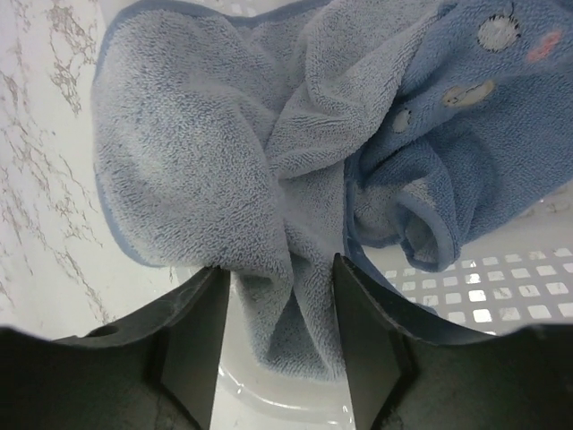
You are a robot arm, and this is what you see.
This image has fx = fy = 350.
- viewer distance to the spot at pixel x=188, y=416: 8.5cm
- camera range to the spot at pixel x=450, y=261: 17.2cm
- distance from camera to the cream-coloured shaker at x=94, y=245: cream-coloured shaker not found
- 3D distance between the spot at pixel x=297, y=365 and the light blue towel at x=189, y=134: 10.1cm
